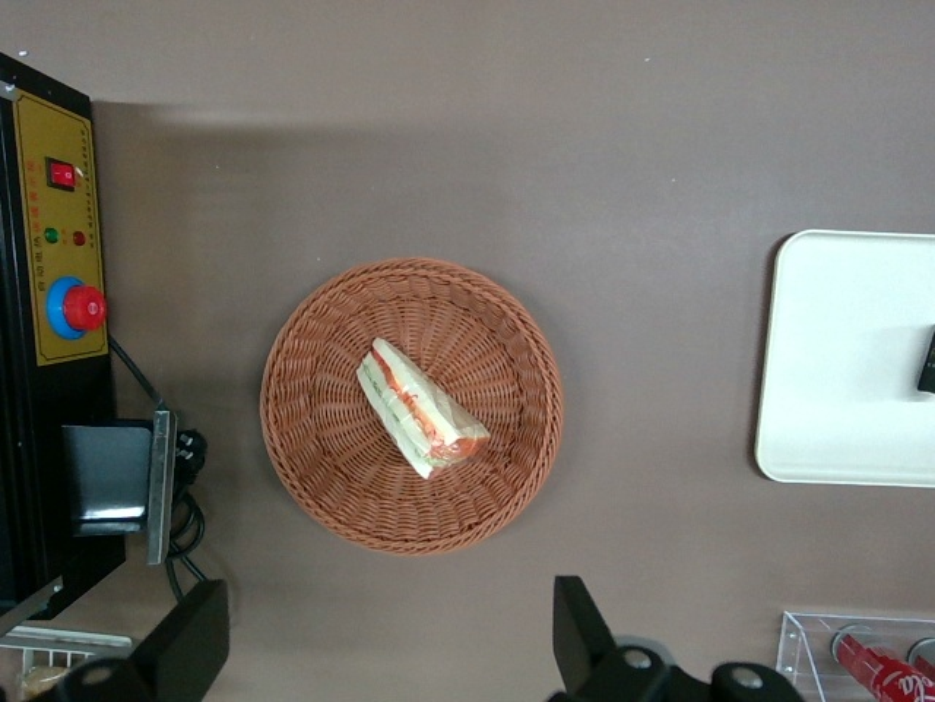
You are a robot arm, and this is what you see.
Looking at the picture, what's the actual width of the round brown basket? [cm] Use a full sentence.
The span of the round brown basket from edge to edge is 29.8 centimetres.
How far away from the viewer does the cream tray sit? [cm] Use a full sentence.
The camera is separated from the cream tray by 60.1 centimetres.
How far into the scene is the round brown basket, counting from the camera? [cm] Use a full sentence.
The round brown basket is at a depth of 59.3 centimetres.
